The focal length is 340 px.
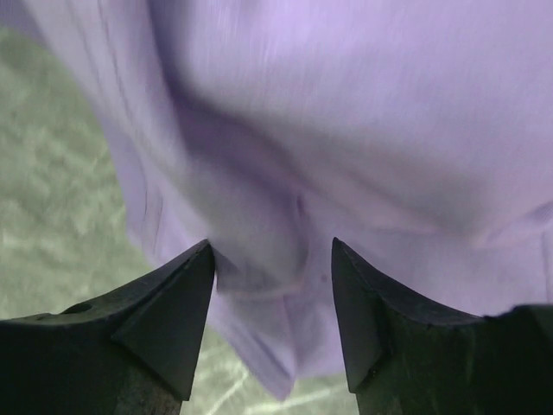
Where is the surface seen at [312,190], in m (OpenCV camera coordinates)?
(0.014, -0.007, 0.159)

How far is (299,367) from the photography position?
7.98 inches

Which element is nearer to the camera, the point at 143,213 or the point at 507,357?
the point at 507,357

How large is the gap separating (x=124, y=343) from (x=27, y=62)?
0.174m

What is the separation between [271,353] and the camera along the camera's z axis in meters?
0.199

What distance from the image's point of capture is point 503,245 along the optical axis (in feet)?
0.545

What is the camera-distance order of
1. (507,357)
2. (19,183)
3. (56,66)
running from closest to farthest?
(507,357), (56,66), (19,183)

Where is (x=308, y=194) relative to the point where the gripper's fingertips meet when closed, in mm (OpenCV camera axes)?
(17, -24, 13)

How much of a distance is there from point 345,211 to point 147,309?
0.111 m

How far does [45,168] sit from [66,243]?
45 mm

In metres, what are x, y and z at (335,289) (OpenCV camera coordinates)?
(0.020, 0.032, 0.132)

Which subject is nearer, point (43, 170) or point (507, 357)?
point (507, 357)

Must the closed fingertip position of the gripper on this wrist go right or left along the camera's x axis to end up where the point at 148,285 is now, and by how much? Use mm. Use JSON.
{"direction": "left", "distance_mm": 31}

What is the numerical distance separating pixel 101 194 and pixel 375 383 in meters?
0.170

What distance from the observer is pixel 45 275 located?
20.7 centimetres

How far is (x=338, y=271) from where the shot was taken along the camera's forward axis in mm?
127

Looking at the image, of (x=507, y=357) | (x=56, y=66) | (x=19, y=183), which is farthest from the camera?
(x=19, y=183)

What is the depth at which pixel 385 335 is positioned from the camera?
68 mm

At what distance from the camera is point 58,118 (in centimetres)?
17.7

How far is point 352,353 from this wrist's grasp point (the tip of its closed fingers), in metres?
0.061

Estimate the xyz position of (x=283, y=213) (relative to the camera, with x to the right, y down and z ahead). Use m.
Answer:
(0.000, 0.003, 0.148)

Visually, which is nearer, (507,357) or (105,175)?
(507,357)

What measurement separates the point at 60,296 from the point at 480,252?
0.245 meters

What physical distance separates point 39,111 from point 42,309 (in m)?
0.124

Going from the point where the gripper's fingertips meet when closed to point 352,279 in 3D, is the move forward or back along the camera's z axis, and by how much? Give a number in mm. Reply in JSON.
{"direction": "back", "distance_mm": 48}

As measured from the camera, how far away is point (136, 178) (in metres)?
0.180

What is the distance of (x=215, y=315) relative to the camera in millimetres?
193
